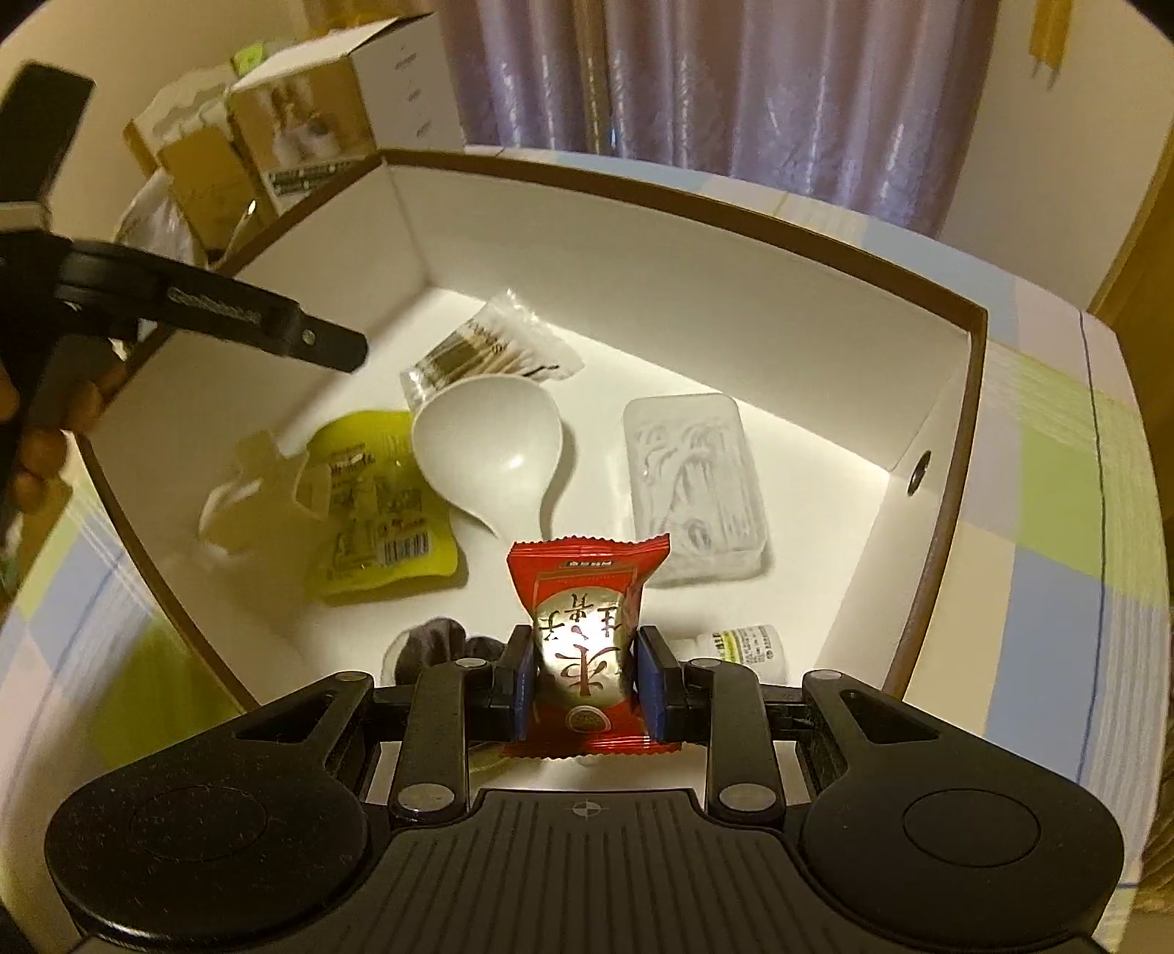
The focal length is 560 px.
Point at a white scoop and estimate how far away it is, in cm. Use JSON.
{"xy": [486, 442], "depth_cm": 26.8}
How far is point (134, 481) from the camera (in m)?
0.221
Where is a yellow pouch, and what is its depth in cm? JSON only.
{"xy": [393, 531], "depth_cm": 25.5}
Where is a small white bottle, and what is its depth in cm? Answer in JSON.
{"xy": [756, 647], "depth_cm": 19.5}
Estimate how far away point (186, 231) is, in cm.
77.2
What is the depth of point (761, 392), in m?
0.270
